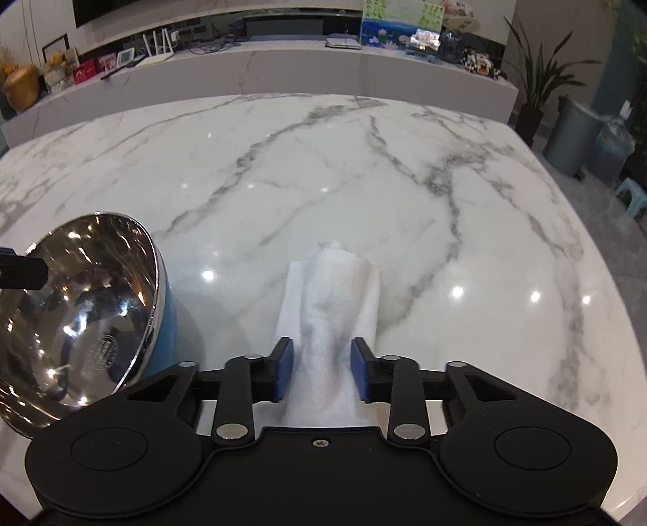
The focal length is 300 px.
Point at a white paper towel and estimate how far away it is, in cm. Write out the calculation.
Location: (332, 308)
Opposite edges: (275, 333), (375, 336)
Size in the image = sqrt((375 - 275)**2 + (336 - 333)**2) = 100 px
Actual size ~ 5.6 cm
Distance from the camera = focal length * actual size / size in the image = 300 * 5.6 / 100 = 16.8 cm
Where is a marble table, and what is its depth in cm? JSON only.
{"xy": [404, 194], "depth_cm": 26.1}
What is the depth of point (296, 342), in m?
0.155
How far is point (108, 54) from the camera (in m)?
1.075
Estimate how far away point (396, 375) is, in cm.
8.5
